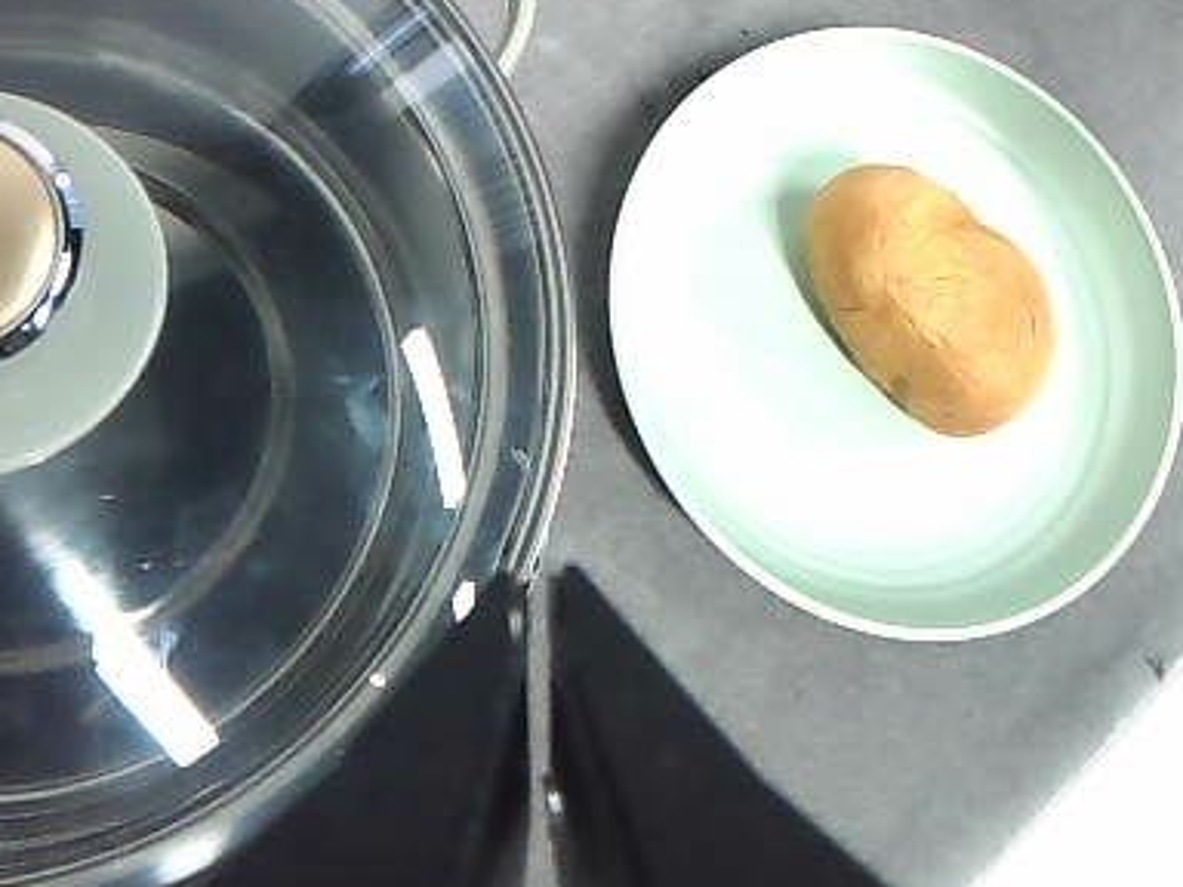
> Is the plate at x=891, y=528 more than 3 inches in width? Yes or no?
Yes
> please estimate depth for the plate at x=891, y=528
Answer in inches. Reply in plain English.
The distance between the camera and the plate at x=891, y=528 comes out to 18.1 inches.
